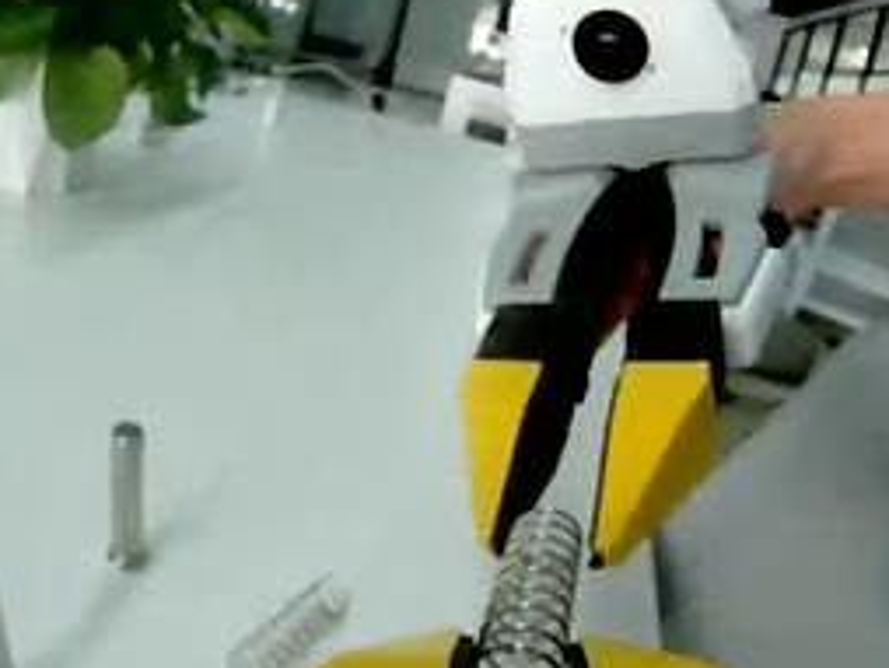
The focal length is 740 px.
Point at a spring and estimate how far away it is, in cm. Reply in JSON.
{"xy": [523, 641], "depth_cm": 11.5}
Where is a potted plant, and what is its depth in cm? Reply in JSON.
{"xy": [64, 1], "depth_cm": 46.6}
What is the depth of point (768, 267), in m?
0.189
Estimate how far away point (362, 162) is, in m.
1.074
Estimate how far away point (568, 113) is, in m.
0.218
